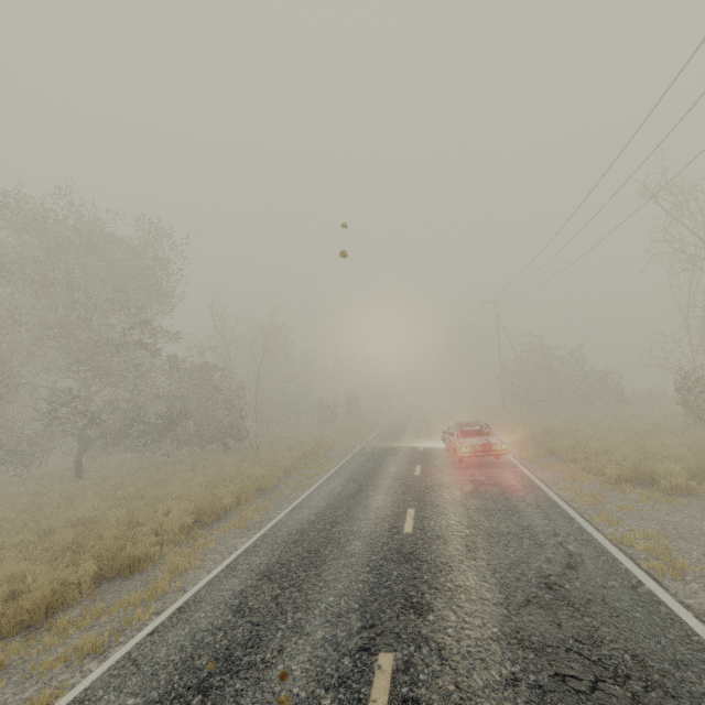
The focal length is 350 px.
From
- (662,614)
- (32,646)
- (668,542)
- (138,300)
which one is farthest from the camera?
(138,300)

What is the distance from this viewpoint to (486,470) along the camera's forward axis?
12203mm

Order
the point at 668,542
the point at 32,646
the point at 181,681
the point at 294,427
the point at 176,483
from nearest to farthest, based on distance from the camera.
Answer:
the point at 181,681 < the point at 32,646 < the point at 668,542 < the point at 176,483 < the point at 294,427

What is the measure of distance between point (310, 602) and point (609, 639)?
384 centimetres

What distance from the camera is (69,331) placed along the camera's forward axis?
17.7m

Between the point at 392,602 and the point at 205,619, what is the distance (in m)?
2.79

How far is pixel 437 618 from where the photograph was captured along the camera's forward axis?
15.2 feet

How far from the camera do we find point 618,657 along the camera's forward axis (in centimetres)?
381

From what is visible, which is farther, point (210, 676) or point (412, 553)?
point (412, 553)

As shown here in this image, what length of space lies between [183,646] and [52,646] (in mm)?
2405

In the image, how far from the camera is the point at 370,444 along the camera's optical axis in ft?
69.6

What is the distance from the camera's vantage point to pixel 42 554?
8070 millimetres

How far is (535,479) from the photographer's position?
10859 millimetres

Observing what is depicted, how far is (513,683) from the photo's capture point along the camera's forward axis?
3.55 meters

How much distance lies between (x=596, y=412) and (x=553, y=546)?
24232 mm

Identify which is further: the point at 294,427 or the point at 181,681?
the point at 294,427

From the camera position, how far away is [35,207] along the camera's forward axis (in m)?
17.1

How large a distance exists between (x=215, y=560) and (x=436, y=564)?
15.7 feet

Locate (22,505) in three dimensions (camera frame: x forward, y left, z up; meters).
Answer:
(13.73, 12.85, -5.94)

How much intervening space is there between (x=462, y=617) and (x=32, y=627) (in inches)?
273

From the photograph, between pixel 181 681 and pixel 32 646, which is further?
pixel 32 646
